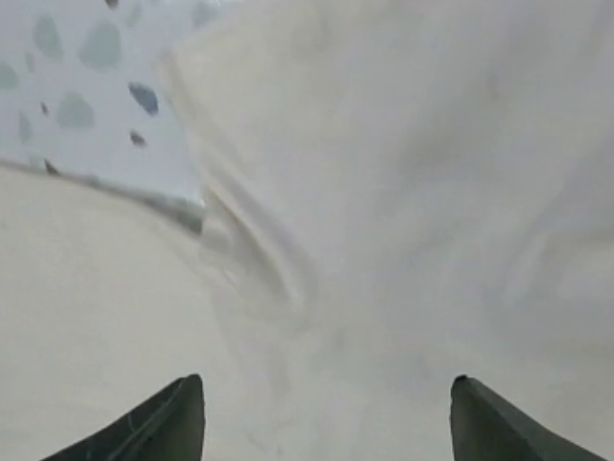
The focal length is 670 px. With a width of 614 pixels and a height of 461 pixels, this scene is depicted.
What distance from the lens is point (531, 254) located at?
0.24m

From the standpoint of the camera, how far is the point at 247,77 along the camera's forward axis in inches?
10.43

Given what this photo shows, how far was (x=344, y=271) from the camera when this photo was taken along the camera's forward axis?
0.27 metres

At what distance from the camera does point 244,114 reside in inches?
10.61

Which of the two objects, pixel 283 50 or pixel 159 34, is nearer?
pixel 283 50

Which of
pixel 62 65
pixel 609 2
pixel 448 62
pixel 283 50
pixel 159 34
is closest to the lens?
pixel 609 2

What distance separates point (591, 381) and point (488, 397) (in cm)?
13.7

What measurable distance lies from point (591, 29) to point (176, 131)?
6.34 inches

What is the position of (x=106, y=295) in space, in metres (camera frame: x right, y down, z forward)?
(-0.096, 0.031, 0.323)

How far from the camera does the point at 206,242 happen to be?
0.29 m

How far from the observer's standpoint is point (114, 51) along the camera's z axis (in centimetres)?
28.8

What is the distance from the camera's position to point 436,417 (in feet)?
0.88

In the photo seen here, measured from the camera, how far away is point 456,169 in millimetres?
241

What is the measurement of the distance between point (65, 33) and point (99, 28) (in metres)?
0.02

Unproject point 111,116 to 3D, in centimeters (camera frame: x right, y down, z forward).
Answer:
(-8.3, -4.8, 29.6)

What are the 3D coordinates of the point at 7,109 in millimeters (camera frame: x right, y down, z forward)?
(-137, -55, 319)

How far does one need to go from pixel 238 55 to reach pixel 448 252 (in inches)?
4.29

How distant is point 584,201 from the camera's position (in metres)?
0.23

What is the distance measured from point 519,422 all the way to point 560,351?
0.14m

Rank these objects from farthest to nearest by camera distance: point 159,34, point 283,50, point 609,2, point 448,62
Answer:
point 159,34, point 283,50, point 448,62, point 609,2

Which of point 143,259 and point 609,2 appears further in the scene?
point 143,259

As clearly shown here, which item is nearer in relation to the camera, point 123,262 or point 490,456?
point 490,456
